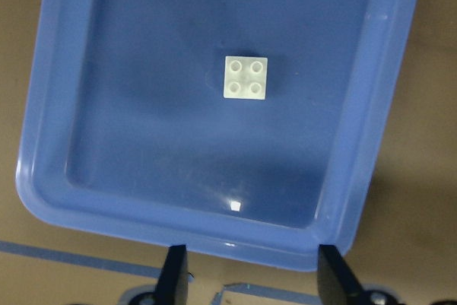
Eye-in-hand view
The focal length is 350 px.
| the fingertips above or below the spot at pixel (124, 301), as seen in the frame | above |
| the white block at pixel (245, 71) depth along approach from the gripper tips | 122 millimetres |
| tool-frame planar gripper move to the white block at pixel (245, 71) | left 0 millimetres, up 92 millimetres |
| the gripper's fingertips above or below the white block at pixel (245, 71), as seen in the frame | below |
